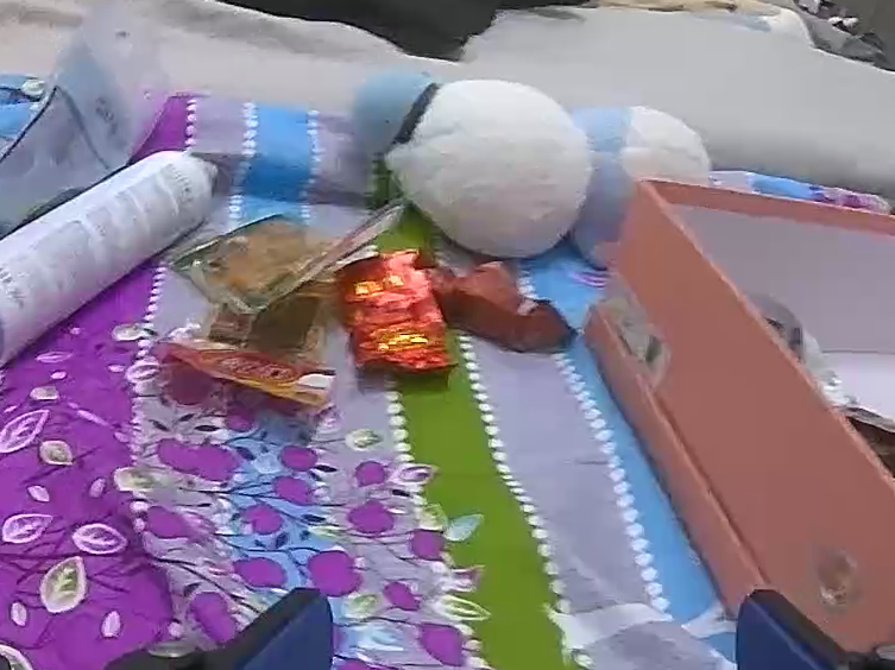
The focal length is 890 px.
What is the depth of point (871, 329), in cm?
62.5
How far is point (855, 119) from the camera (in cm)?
93.4
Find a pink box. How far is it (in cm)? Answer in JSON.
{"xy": [801, 462], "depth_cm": 35.6}
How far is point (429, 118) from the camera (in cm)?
58.2
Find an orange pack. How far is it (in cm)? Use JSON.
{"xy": [249, 367], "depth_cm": 44.9}
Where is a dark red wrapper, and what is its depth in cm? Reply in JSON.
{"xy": [504, 302], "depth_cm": 52.2}
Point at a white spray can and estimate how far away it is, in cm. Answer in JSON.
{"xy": [82, 254], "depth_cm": 44.0}
